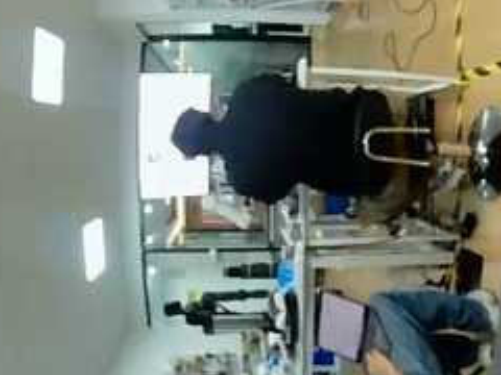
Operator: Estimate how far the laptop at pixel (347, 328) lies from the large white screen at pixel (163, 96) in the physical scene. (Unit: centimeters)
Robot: 133.5
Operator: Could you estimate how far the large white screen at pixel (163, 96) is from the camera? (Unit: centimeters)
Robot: 193.8
